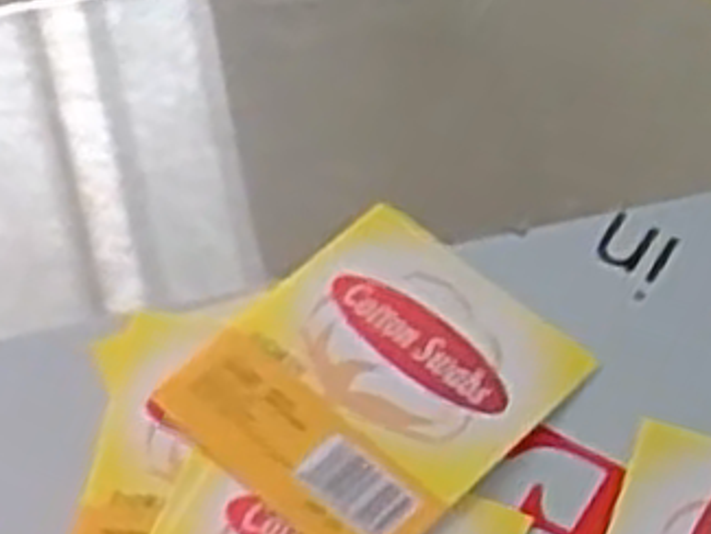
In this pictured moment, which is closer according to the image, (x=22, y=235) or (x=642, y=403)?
(x=642, y=403)

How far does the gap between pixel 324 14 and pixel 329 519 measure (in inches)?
3.38

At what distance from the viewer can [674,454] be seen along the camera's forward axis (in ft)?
0.65

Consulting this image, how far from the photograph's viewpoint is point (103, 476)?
0.664 ft

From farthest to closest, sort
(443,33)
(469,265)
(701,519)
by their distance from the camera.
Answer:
(443,33) > (469,265) > (701,519)

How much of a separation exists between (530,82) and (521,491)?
73 millimetres

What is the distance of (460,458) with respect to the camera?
0.20m

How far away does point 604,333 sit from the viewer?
210 mm

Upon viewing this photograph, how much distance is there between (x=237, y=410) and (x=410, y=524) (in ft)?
0.09

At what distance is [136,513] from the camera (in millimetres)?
198

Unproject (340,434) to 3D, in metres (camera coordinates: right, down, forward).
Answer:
(-0.002, 0.021, 0.202)

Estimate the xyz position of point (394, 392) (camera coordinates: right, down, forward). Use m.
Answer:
(0.005, 0.016, 0.206)

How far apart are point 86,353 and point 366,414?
38 millimetres

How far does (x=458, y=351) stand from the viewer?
0.21 metres

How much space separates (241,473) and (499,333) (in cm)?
3.8

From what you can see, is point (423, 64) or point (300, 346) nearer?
point (300, 346)

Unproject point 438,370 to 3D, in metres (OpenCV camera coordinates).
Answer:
(0.011, 0.013, 0.207)

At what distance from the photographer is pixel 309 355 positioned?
0.21 meters

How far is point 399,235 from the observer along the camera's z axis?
219 millimetres

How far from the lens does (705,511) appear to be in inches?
7.63

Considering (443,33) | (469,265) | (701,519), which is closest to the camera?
(701,519)

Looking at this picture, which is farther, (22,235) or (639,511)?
(22,235)
